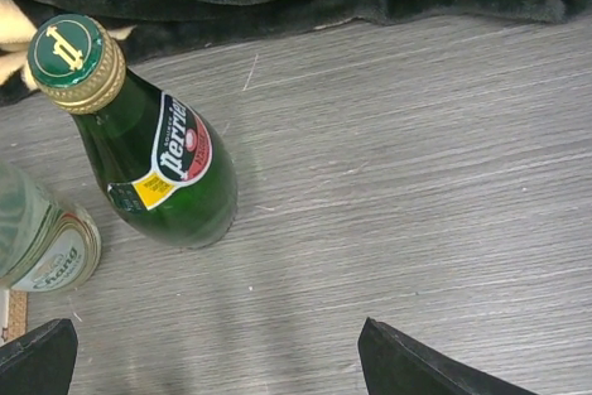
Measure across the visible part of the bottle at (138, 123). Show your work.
Physical size ≈ 4.4 cm
Endpoints: (93, 169), (168, 94)
Apparent size = √((168 − 93)² + (169 − 94)²) = 106 px
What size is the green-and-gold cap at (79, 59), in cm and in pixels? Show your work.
Physical size ≈ 2.7 cm
Endpoints: (45, 94), (107, 33)
Apparent size = √((107 − 45)² + (94 − 33)²) = 87 px
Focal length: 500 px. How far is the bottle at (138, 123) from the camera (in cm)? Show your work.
Distance from the camera = focal length × physical size ÷ apparent size = 500 × 4.4 ÷ 106 = 20.8 cm
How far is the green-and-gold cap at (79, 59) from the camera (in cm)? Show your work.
Distance from the camera = focal length × physical size ÷ apparent size = 500 × 2.7 ÷ 87 = 15.5 cm
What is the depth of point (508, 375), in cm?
28.8
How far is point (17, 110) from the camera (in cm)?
36.4
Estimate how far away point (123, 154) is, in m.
0.195
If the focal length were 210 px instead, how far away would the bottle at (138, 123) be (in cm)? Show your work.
Distance from the camera = focal length × physical size ÷ apparent size = 210 × 4.4 ÷ 106 = 8.7 cm
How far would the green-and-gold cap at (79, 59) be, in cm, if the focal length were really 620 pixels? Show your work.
Distance from the camera = focal length × physical size ÷ apparent size = 620 × 2.7 ÷ 87 = 19.2 cm
